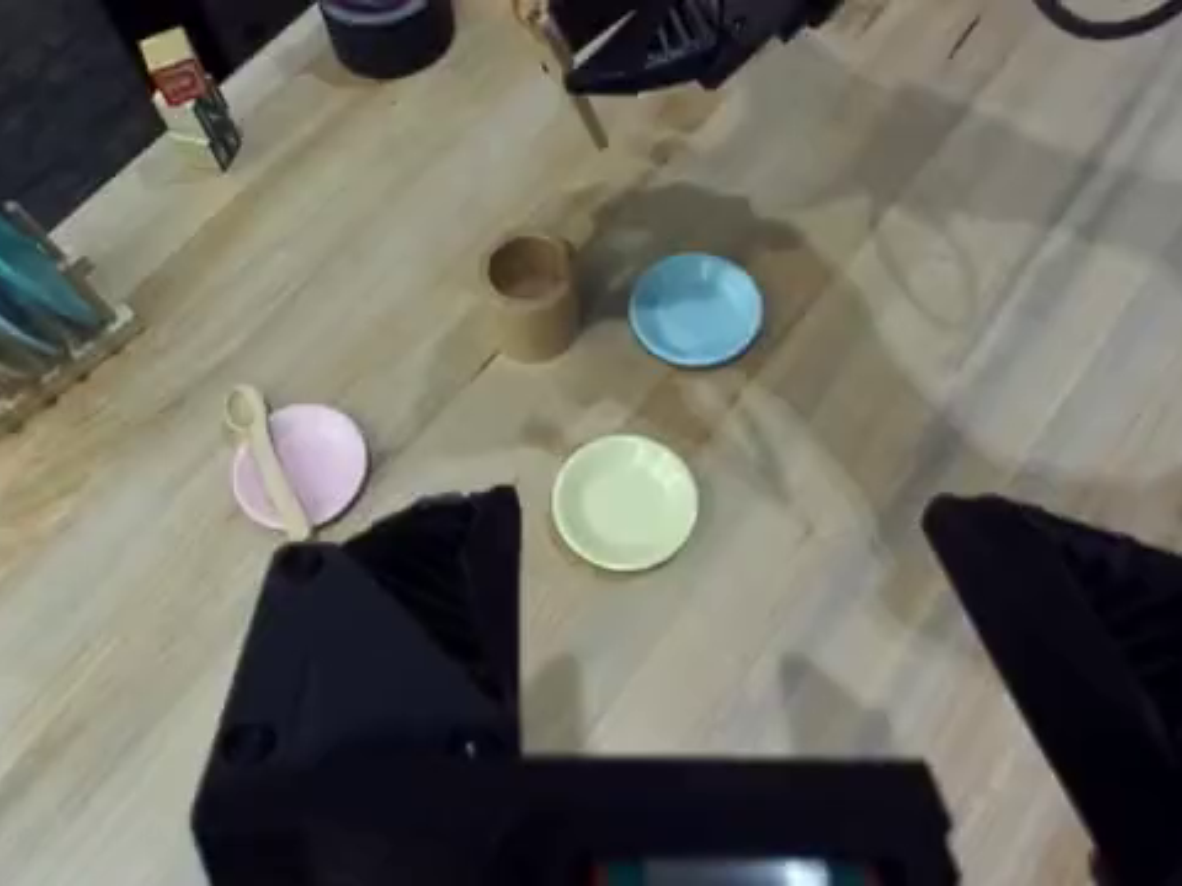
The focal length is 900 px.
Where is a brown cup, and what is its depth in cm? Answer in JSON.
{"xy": [525, 271], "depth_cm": 53.0}
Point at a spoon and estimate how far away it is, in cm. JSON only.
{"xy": [247, 407], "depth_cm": 55.3}
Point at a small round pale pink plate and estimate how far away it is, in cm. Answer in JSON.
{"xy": [318, 441], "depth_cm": 53.2}
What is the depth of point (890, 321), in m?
0.54
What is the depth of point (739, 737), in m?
0.45
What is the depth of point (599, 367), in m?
0.54
